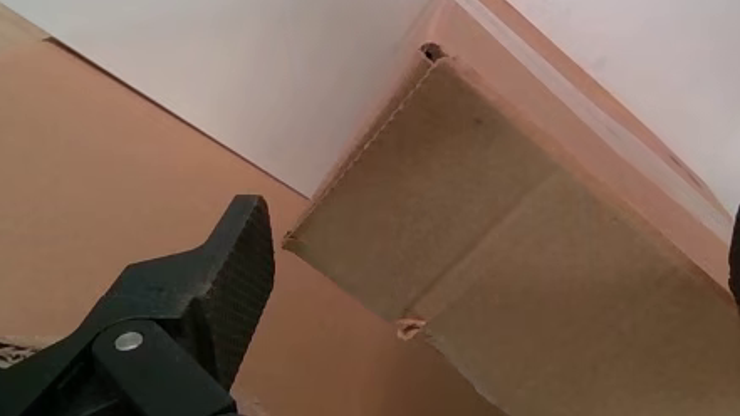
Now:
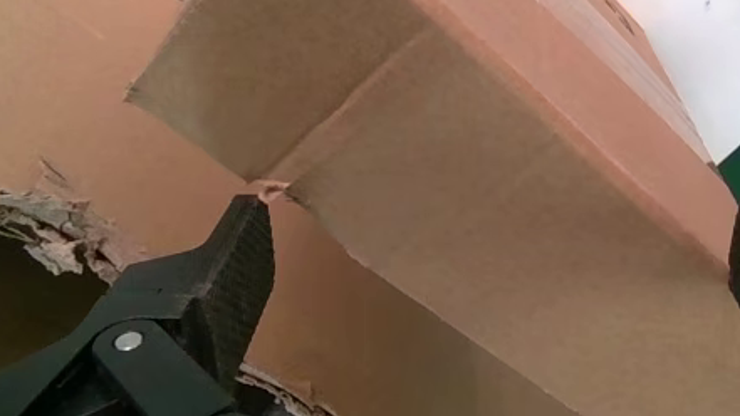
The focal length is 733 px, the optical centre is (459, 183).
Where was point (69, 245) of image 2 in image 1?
hidden
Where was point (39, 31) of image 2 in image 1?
[153, 202]
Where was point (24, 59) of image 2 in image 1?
[142, 226]
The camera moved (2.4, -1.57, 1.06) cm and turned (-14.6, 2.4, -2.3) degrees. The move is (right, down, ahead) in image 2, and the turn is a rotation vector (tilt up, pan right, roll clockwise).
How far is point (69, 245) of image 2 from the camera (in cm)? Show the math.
Match in image 1: hidden, so can't triangulate
Depth ≈ 22.5 cm
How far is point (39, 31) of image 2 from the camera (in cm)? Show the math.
Match in image 1: (153, 202)
Lens distortion: small
With the camera's turn undone = (153, 202) rotated by (14.6, -2.4, 2.3) degrees = (110, -3)
Shift in x = 110 - 39 = 71 px
Pixels from centre = 110 - 459 = -349 px
Depth = (focal length · move right - pixels from centre · move ahead) / shift = (733 · 2.4 - (-349) · 1.06) / 71 = (1759.2 - (-369.94)) / 71 = 2129.14 / 71 = 30.0 cm
